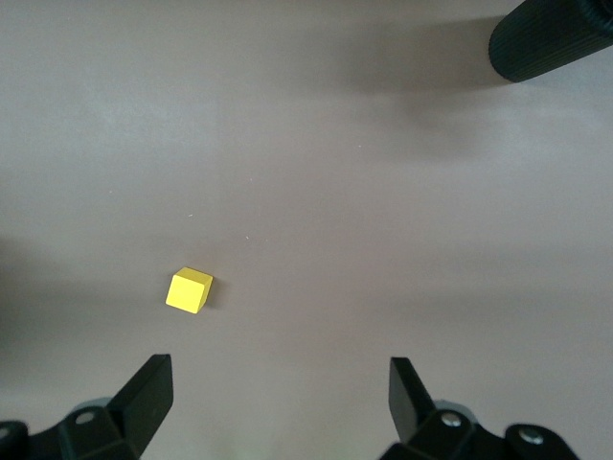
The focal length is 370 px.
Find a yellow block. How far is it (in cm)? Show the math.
Pixel: (188, 289)
Opposite edges: (182, 310), (195, 270)
Size in pixels = √((195 − 182)² + (310 − 270)²) = 42 px
Real size ≈ 6.4 cm
Distance from the camera = focal length × real size ÷ size in pixels = 370 × 6.4 ÷ 42 = 56.4 cm
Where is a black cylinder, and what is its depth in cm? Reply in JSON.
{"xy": [551, 39], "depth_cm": 40.6}
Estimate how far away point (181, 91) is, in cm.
55.3
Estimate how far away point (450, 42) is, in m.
0.54
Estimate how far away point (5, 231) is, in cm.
59.3
